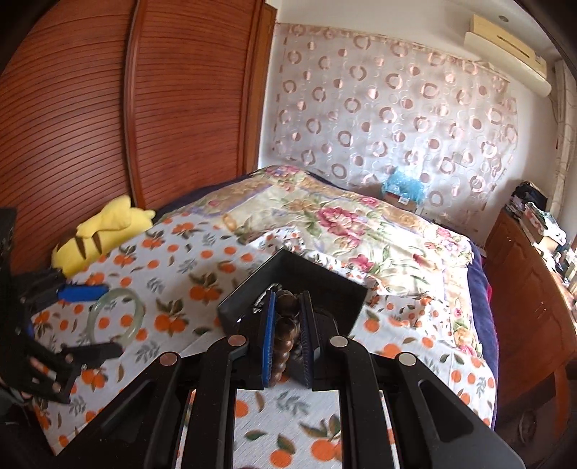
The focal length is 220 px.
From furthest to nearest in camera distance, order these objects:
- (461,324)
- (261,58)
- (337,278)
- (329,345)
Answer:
(261,58) → (461,324) → (337,278) → (329,345)

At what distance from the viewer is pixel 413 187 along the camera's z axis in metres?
1.634

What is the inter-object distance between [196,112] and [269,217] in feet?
2.043

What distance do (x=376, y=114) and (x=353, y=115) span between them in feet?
0.674

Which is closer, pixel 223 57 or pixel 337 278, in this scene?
pixel 337 278

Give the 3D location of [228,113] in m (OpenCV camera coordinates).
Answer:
(-0.317, -0.699, 1.023)

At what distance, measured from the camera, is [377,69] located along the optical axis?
130.7 cm

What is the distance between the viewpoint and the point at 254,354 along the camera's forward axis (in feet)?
0.242

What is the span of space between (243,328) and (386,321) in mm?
259

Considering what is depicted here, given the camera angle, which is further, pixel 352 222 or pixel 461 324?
pixel 352 222

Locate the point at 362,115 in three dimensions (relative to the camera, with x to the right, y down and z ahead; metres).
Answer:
(0.644, -1.091, 1.599)

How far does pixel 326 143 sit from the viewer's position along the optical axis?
1893 mm

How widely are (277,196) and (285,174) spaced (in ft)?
0.839

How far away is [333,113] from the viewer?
1.706m

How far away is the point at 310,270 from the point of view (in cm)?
28.4

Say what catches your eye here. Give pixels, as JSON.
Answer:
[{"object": "dark wooden bead bracelet", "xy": [286, 325]}, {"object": "bangle", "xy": [115, 313]}]

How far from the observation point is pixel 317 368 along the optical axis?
0.223 feet

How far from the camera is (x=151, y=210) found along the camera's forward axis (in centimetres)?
86.4
